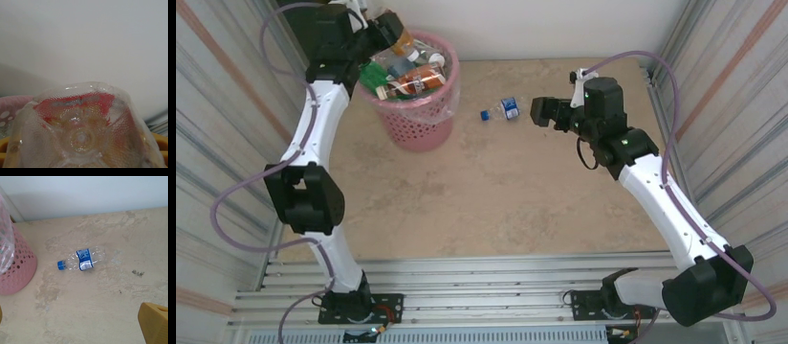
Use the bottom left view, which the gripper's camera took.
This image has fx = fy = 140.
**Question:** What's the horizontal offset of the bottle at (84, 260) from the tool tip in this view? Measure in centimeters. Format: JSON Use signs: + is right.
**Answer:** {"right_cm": 4.2}

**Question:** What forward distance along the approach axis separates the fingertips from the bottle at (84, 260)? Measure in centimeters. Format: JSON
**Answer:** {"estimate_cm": 30.0}

